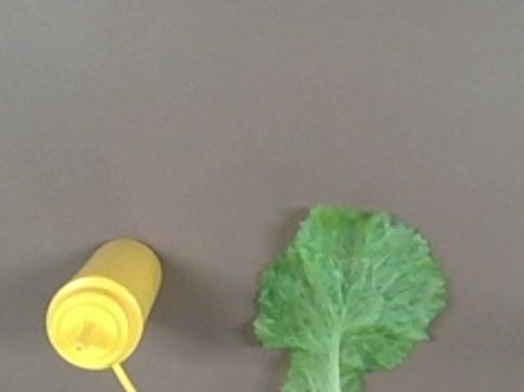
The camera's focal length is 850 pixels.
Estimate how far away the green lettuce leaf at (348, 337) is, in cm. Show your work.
Real span: about 10.4 cm
Opposite edges: (261, 287), (397, 365)
Span in pixels = sqrt((397 - 261)^2 + (365 - 287)^2) = 157 px
Depth = focal length * real span / span in pixels = 850 * 10.4 / 157 = 56.3 cm
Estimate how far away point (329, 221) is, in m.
0.546
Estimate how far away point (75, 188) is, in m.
0.550
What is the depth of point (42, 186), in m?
0.549
